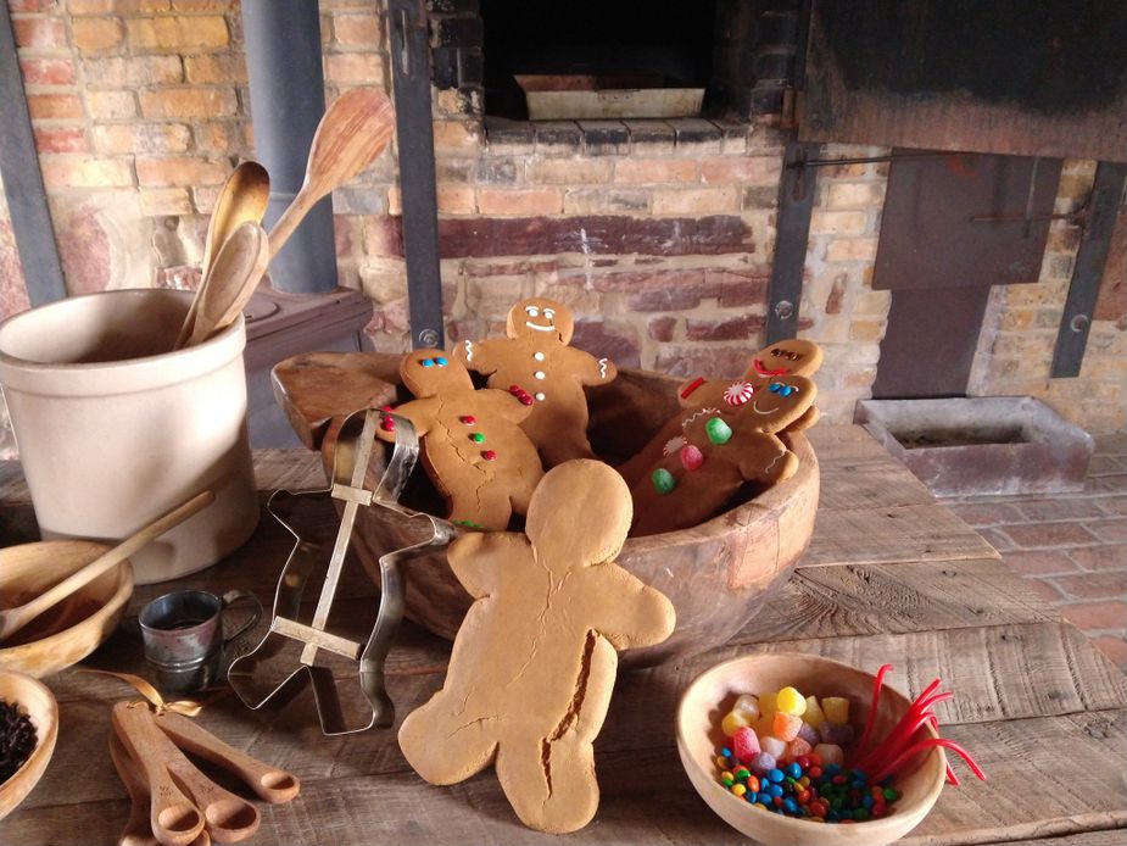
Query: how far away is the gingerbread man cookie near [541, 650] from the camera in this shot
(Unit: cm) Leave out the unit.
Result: 101.3
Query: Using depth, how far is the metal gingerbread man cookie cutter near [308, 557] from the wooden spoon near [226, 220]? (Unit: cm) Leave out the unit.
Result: 31.6
